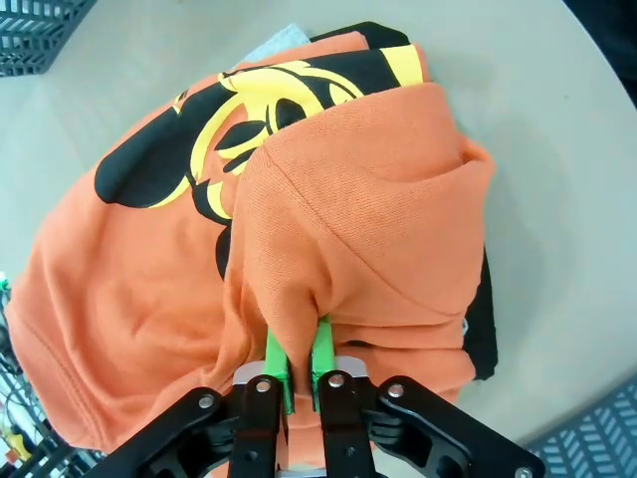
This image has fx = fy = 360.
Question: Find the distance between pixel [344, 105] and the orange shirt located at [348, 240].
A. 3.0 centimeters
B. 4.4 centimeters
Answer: B

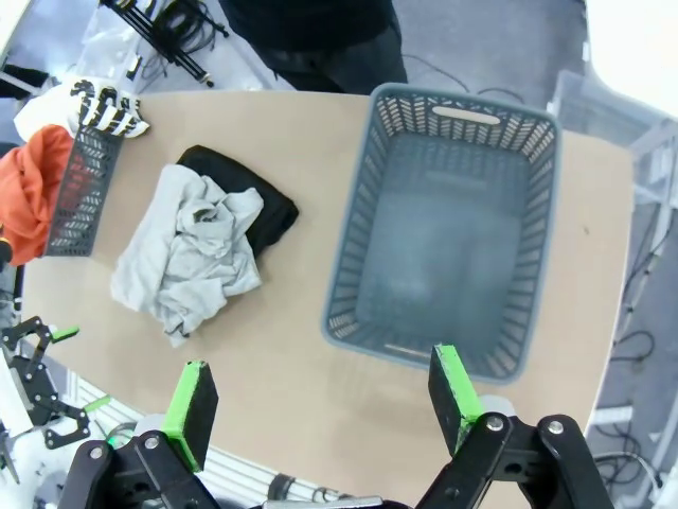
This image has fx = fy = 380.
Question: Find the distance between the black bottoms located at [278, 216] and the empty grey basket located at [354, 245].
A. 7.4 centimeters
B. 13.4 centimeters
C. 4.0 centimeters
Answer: B

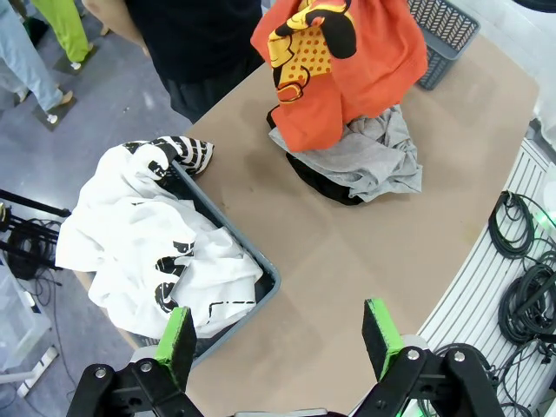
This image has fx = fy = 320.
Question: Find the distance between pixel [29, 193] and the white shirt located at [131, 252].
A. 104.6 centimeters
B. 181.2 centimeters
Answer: B

